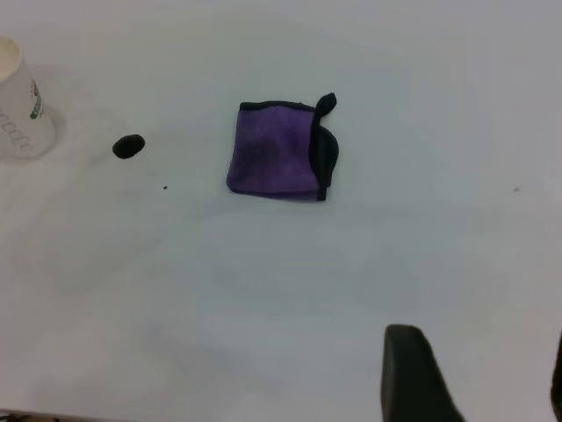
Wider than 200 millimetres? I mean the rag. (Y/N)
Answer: N
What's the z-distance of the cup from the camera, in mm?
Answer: 552
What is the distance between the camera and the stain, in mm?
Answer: 614
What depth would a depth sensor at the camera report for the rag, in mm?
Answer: 584
